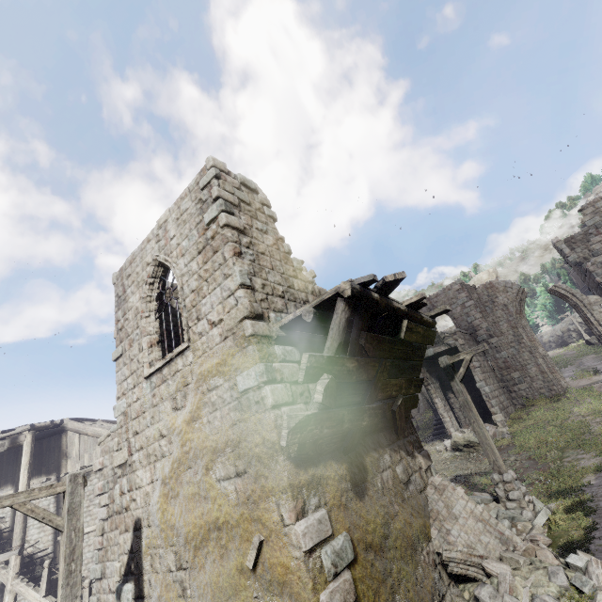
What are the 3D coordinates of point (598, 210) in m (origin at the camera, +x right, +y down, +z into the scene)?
(20.69, -6.31, 20.92)

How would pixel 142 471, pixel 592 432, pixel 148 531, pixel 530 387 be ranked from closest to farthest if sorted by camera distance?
pixel 148 531 < pixel 142 471 < pixel 592 432 < pixel 530 387

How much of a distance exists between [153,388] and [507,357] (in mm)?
24712

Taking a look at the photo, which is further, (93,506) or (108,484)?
(93,506)

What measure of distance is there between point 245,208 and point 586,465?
530 inches

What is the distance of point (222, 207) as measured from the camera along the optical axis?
23.4 ft

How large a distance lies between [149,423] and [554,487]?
12066 millimetres

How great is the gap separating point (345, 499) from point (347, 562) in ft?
2.97

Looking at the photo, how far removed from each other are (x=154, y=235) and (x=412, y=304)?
777 centimetres

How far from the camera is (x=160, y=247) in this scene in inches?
350

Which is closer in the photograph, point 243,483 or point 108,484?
point 243,483

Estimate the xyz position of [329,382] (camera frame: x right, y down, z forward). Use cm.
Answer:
(46, 129, 478)

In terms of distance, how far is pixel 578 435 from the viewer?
1259cm

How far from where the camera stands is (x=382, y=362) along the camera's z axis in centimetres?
665

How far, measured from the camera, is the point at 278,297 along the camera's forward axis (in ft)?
23.3

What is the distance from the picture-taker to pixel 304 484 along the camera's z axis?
16.0ft

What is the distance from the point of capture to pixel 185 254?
7.88 m

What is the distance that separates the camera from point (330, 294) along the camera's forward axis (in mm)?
5578

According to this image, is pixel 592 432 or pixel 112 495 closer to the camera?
pixel 112 495

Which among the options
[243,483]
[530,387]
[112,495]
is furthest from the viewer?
[530,387]

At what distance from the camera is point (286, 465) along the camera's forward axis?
483 cm

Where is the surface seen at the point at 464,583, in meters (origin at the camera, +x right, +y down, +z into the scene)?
(3.62, 6.27, 6.67)

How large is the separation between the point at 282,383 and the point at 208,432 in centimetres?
188
